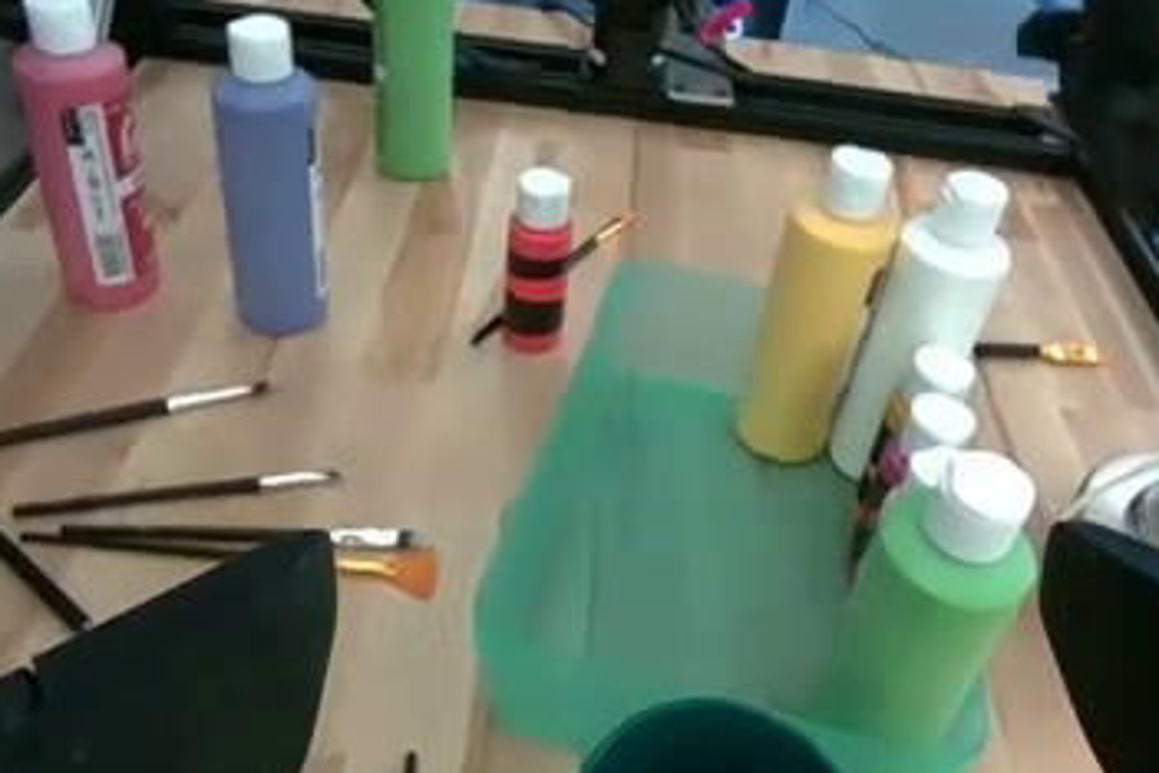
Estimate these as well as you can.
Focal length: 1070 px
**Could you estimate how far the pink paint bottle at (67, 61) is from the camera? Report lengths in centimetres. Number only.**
49.4

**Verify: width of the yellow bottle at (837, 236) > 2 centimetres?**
yep

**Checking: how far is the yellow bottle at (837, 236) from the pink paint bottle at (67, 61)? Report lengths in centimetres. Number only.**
36.2

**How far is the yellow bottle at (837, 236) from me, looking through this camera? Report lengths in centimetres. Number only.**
46.1

